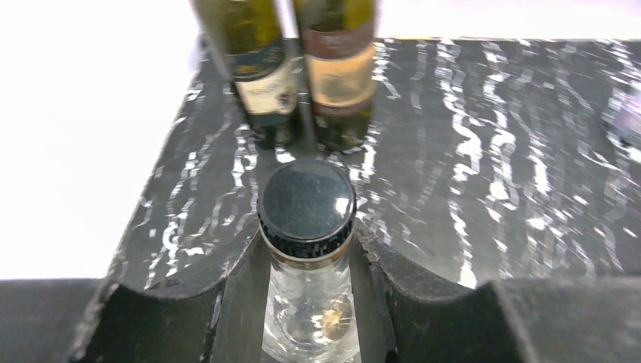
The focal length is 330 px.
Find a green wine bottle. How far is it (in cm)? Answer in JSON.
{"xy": [239, 22], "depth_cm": 26.9}
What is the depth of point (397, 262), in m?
0.091
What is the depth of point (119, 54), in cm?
40.4
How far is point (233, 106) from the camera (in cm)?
46.7
